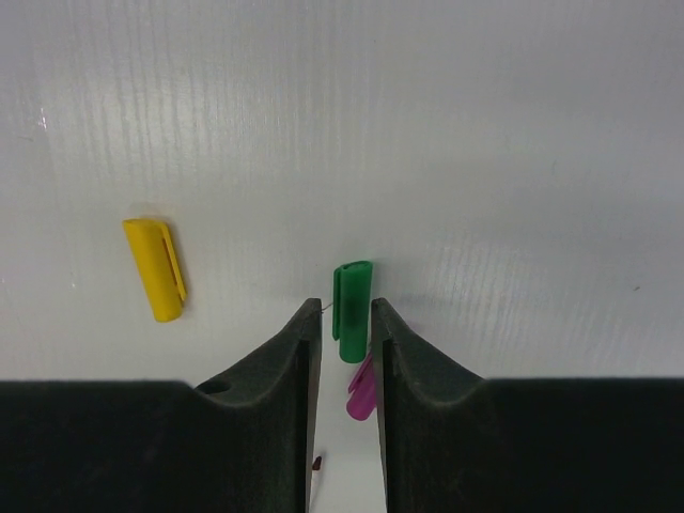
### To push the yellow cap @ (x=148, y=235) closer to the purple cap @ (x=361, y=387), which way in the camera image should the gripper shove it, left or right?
right

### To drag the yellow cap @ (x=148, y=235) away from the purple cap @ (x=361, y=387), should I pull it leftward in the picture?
yes

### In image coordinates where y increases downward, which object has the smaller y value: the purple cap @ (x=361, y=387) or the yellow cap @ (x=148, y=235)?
the yellow cap

